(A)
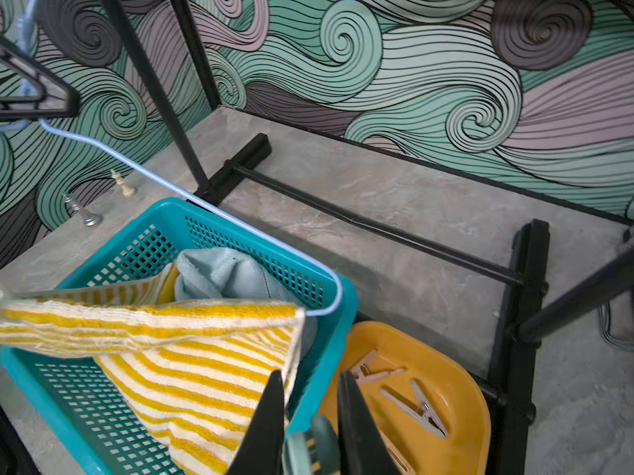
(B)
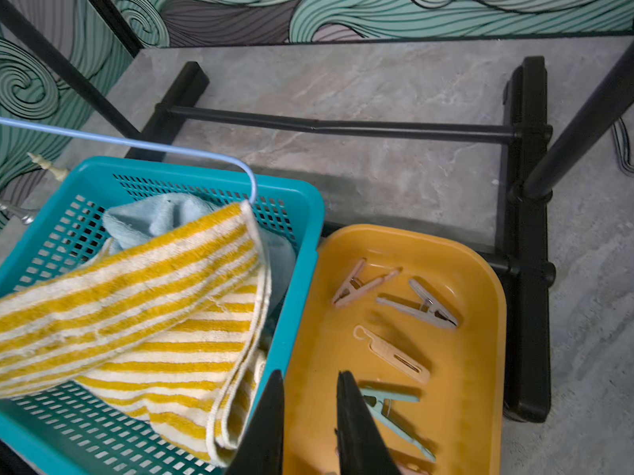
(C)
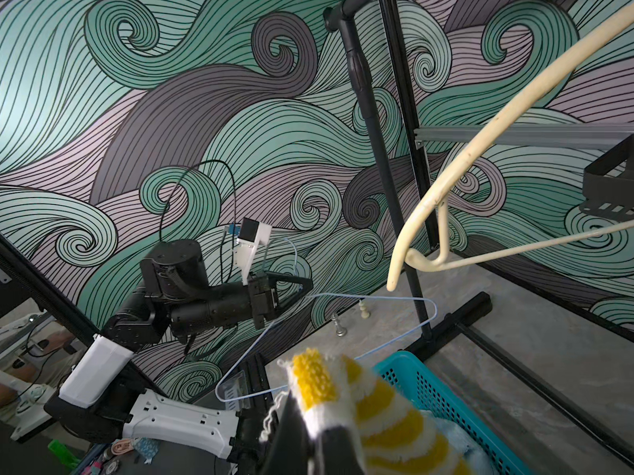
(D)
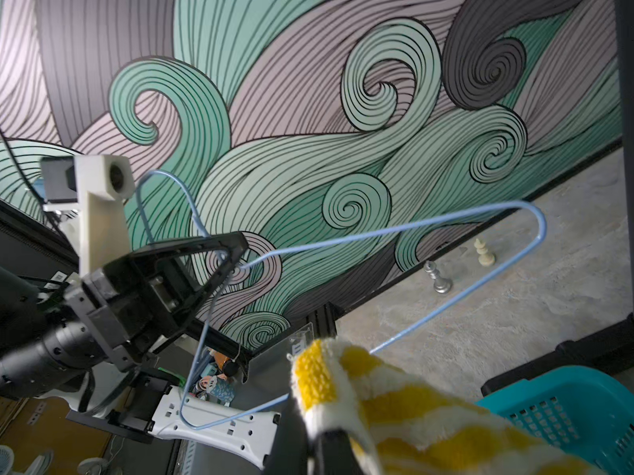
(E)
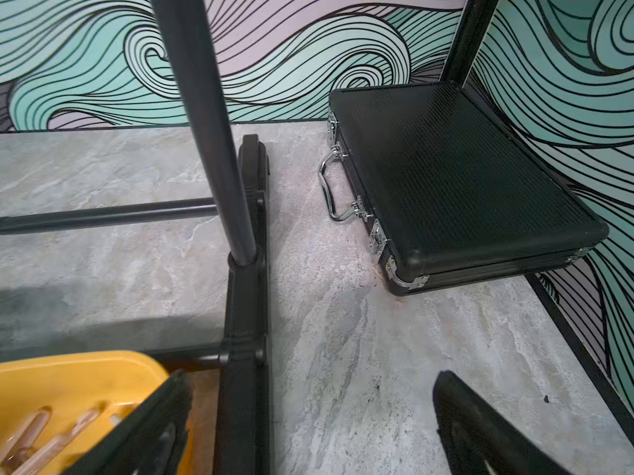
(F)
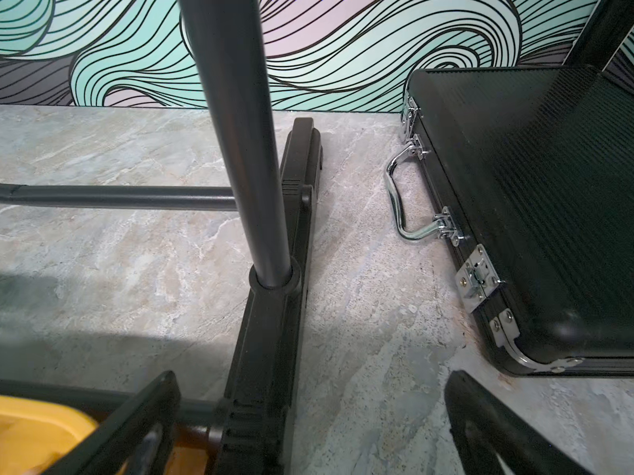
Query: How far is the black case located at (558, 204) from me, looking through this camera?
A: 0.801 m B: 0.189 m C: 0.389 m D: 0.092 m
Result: B
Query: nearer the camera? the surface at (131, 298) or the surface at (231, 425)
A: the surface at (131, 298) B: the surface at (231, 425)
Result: B
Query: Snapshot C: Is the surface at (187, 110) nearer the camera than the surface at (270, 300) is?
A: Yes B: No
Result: B
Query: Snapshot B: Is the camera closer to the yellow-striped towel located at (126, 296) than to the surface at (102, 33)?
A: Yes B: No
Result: A
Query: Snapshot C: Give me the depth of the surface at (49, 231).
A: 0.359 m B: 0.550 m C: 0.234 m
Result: B
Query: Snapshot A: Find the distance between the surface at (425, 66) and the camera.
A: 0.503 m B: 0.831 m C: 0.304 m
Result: A
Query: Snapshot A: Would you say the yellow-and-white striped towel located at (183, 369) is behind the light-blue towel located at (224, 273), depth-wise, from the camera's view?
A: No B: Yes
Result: A
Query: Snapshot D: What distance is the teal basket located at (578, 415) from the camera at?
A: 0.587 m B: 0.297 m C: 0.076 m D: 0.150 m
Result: B
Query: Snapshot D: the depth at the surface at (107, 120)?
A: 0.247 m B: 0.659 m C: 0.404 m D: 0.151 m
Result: C
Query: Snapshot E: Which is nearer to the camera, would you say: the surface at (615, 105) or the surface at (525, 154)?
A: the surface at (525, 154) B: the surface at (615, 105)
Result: B
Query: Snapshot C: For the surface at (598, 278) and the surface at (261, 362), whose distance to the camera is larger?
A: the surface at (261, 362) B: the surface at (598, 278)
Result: A
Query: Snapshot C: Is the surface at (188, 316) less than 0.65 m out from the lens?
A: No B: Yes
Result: B
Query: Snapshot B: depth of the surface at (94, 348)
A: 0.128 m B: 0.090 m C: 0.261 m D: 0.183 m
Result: D
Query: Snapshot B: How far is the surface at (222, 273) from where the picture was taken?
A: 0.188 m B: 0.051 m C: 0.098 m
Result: A
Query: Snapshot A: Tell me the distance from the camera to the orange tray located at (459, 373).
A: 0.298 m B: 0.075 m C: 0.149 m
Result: A
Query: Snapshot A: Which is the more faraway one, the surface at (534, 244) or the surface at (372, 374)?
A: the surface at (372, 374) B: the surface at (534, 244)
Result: B
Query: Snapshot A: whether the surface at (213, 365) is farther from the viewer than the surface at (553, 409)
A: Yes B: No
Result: B
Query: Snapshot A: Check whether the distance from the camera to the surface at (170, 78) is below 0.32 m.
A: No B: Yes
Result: A
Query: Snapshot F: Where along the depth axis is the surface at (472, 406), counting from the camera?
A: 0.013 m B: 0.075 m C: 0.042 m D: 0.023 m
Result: B
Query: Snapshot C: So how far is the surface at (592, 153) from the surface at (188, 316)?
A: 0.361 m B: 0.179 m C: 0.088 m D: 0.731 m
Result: D
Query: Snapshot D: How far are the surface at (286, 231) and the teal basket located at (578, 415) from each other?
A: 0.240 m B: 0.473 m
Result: B
